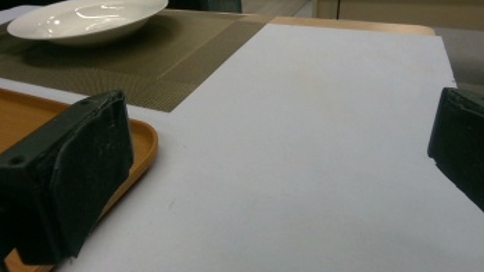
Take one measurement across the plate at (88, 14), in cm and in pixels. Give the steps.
Physical span ≈ 19.6 cm
Opposite edges: (7, 27), (156, 14)
Span in pixels = √((156 - 7)² + (27 - 14)²) = 150 px
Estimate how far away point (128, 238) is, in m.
0.17
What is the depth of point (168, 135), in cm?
24.2
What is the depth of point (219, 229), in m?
0.17
